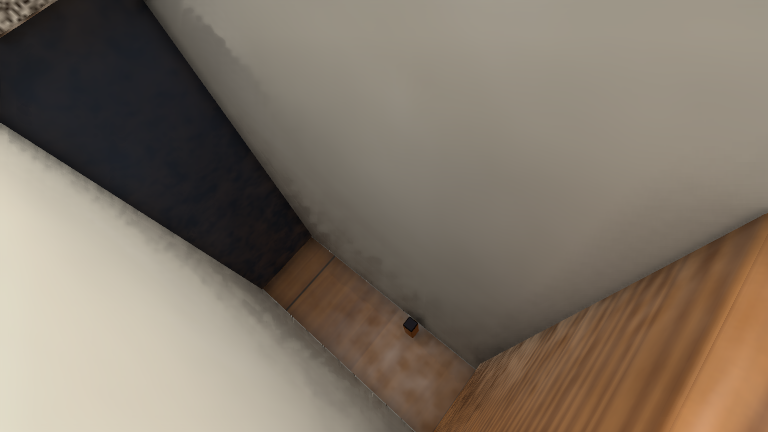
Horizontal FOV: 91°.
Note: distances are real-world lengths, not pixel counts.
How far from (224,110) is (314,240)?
61.3 cm

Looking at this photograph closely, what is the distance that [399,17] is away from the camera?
0.198 m

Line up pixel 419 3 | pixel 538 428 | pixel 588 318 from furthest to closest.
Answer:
pixel 588 318
pixel 538 428
pixel 419 3

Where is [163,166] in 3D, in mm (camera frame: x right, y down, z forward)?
(-373, -84, 644)

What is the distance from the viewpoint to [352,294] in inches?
44.37

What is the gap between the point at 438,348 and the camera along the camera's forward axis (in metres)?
1.041

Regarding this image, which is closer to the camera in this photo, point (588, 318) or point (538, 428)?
point (538, 428)

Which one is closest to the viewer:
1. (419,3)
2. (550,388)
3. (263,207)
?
(419,3)

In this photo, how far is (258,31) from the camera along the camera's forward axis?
32.6 centimetres

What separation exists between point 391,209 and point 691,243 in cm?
30.5

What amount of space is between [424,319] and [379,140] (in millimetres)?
711

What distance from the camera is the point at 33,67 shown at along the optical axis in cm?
43.7

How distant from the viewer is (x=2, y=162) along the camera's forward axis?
0.323 metres

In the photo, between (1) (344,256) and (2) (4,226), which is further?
(1) (344,256)

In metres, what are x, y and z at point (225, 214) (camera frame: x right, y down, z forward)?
(-0.347, -0.003, 0.833)

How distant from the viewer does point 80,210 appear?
0.379m

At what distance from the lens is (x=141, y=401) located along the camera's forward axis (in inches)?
7.01

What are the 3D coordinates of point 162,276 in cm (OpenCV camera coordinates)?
(-23.3, 6.4, 40.0)

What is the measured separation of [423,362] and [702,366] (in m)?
0.972

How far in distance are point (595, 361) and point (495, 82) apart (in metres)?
0.159

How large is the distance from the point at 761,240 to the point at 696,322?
0.038 m

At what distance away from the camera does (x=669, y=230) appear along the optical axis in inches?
7.27
